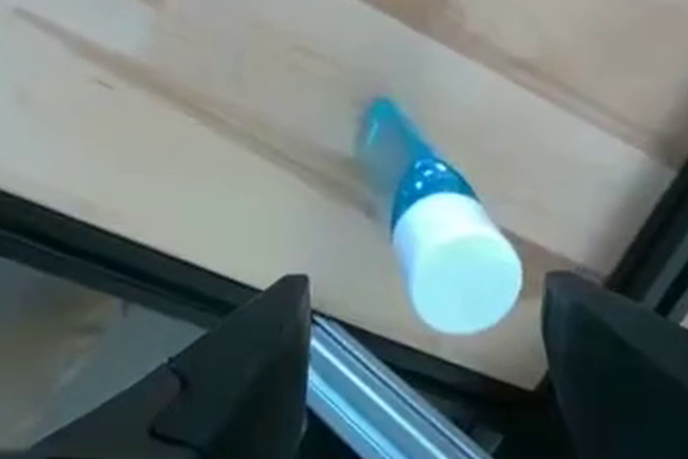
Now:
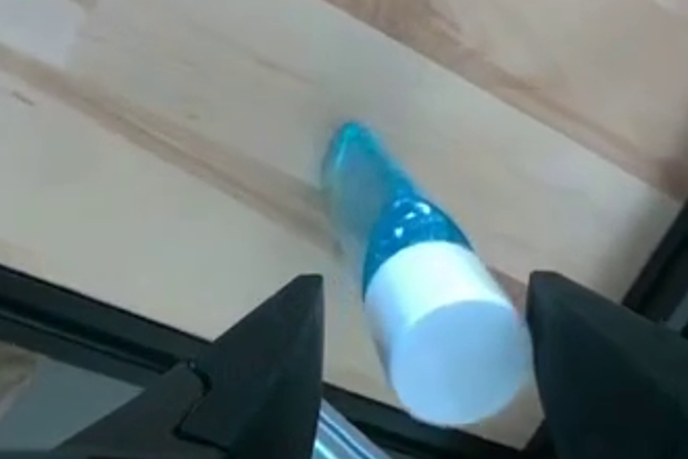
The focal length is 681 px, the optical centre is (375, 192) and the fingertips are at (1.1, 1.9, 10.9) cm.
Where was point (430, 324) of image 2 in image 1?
[442, 253]
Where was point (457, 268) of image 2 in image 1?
[466, 214]
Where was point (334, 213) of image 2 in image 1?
[368, 180]
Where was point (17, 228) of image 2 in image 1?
[102, 193]
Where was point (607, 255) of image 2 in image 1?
[609, 215]
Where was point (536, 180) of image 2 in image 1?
[543, 149]
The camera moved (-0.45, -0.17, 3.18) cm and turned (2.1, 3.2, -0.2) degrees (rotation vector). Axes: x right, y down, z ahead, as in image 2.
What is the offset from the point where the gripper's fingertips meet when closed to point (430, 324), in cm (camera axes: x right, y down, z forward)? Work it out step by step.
In image 1: (442, 253)
Lens distortion: small
With the camera's turn undone = (442, 253) rotated by (-2.1, -3.2, 0.2) degrees = (404, 278)
Shift in y = 278 - 324 = -46 px
Pixels from centre = 278 - 192 = 86 px
Depth = (focal length · move down - pixels from centre · move ahead) / shift = (681 · (-0.17) - 86 · 3.18) / (-46) = (-115.77 - 273.48) / (-46) = -389.25 / (-46) = 8.5 cm
Right of the camera = (x - centre x) · depth / focal length = (430 - 375) · 8.5 / 681 = 0.7 cm
Down from the camera = (y - centre y) · depth / focal length = (324 - 192) · 8.5 / 681 = 1.6 cm
From the fingertips = (right, down, depth) - fingertips = (0.7, 1.6, 8.5) - (1.1, 1.9, 10.9) = (-0.4, -0.3, -2.4) cm
Would closing now pinch that exact spot? maybe
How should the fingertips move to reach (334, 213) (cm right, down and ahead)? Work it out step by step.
In image 1: (368, 180)
Lens distortion: small
With the camera's turn undone = (368, 180) rotated by (-2.1, -3.2, 0.2) degrees = (330, 205)
Shift in y = 205 - 213 = -8 px, too small to triangulate
Depth ≈ 17.1 cm
Right of the camera = (x - centre x) · depth / focal length = (334 - 375) · 17.1 / 681 = -1.0 cm
Down from the camera = (y - centre y) · depth / focal length = (213 - 192) · 17.1 / 681 = 0.5 cm
From the fingertips = (right, down, depth) - fingertips = (-1.0, 0.5, 17.1) - (1.1, 1.9, 10.9) = (-2.1, -1.4, 6.2) cm
Would closing now pinch that exact spot? no
